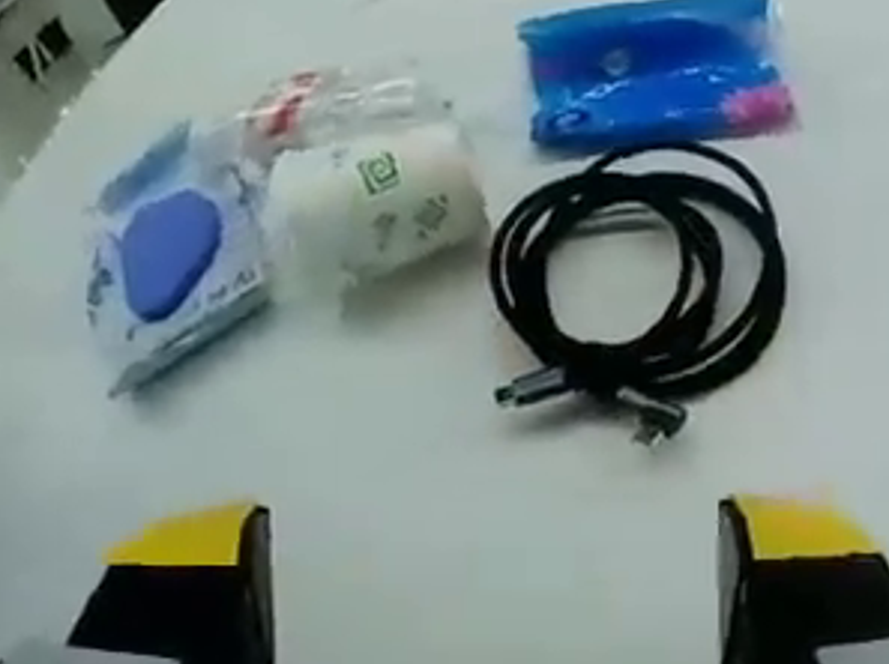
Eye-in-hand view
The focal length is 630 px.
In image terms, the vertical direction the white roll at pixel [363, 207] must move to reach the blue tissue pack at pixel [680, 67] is up.
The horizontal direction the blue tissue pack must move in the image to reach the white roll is left.
